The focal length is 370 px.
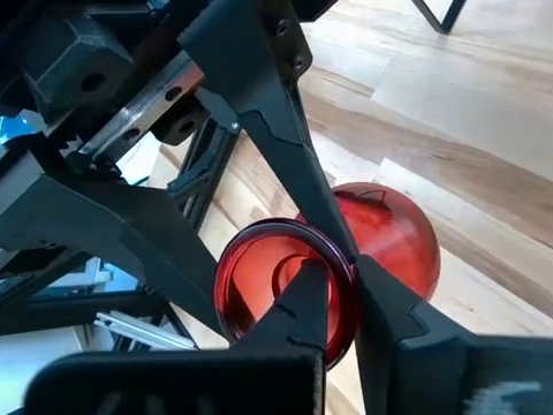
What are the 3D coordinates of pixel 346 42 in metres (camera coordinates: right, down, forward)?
(0.079, -0.185, 0.414)

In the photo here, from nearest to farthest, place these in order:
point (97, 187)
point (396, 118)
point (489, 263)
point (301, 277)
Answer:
point (301, 277) → point (97, 187) → point (489, 263) → point (396, 118)

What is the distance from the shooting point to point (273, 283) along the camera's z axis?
4.57 inches

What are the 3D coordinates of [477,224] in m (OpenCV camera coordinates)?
(0.167, 0.014, 0.299)

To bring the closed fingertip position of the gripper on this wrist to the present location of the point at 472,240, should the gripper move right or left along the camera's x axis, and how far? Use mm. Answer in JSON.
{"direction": "right", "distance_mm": 146}

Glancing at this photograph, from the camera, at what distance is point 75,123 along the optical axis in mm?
131

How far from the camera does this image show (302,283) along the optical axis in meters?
0.08

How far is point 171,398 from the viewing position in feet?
0.12

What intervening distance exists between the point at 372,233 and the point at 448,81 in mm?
265

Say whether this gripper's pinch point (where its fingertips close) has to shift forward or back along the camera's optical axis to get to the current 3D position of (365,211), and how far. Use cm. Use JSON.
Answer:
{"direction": "forward", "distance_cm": 2.7}

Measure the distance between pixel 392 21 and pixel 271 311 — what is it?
388mm

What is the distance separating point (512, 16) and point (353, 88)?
0.514 ft

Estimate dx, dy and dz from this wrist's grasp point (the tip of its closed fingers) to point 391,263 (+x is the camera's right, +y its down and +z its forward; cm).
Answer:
(2.1, 0.0, 1.7)

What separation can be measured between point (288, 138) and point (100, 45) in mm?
60

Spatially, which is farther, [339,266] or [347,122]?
[347,122]

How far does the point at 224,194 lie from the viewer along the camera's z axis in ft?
1.76

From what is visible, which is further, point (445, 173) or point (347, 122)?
point (347, 122)

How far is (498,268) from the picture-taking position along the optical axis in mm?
284

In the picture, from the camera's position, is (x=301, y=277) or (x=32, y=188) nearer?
(x=301, y=277)

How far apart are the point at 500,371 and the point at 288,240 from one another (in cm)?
7.6

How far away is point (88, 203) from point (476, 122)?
0.996 ft

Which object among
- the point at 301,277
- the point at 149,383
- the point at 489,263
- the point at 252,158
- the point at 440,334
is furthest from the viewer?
the point at 252,158

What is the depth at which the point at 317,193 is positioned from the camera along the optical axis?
0.395 feet

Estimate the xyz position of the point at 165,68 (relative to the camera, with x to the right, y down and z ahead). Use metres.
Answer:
(-0.038, -0.047, 0.130)

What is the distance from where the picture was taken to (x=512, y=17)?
0.972ft

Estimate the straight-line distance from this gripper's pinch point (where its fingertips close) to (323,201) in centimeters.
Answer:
2.4

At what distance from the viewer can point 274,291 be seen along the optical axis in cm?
11.7
